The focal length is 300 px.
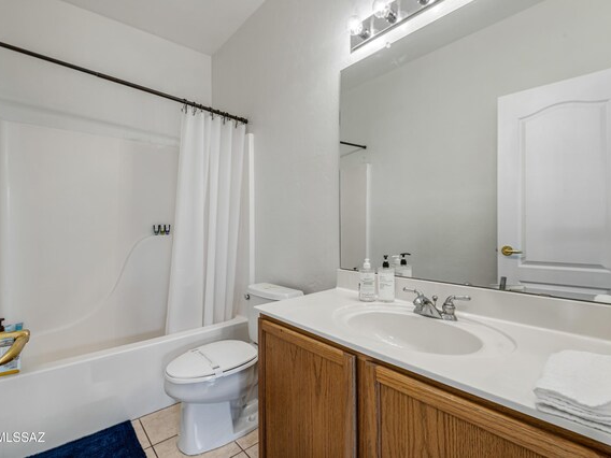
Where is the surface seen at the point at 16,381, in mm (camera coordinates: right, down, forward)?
(-1315, 692, 1310)

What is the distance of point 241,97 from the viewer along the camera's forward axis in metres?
2.23

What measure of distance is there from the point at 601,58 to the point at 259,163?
65.9 inches

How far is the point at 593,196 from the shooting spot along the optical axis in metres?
0.87

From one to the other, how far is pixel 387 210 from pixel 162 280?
185 cm

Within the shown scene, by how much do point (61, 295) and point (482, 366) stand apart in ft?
7.80

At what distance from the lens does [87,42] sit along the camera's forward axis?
2.02 metres

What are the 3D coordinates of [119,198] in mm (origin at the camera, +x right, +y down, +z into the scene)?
(-1368, -226, 2141)

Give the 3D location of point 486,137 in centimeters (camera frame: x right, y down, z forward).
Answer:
(65, -33, 108)

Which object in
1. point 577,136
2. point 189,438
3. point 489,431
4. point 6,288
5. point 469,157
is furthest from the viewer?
point 6,288

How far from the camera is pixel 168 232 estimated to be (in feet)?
7.71

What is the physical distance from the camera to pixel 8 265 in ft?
5.72

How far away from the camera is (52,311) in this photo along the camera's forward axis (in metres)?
1.88

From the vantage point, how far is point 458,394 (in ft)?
2.04

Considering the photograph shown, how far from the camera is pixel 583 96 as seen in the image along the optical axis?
2.86 feet

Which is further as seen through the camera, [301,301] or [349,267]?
[349,267]

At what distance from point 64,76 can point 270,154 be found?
1470 mm

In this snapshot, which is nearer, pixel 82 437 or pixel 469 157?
pixel 469 157

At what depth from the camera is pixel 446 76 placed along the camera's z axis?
3.86 feet

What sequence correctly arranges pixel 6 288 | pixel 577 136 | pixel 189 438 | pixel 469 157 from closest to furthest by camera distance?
pixel 577 136
pixel 469 157
pixel 189 438
pixel 6 288

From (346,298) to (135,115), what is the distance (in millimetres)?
2083

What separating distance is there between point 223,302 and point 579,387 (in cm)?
186
